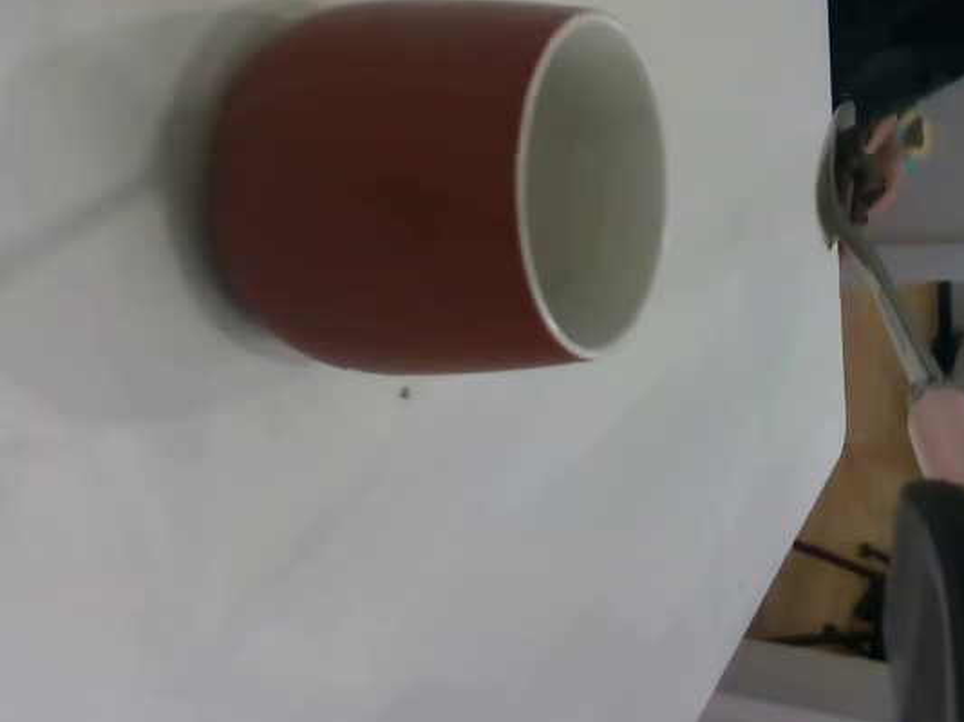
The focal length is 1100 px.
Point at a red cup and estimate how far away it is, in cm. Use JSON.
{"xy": [436, 176], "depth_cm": 22.7}
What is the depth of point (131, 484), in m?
0.259
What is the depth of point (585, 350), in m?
0.250
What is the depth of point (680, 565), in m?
0.560
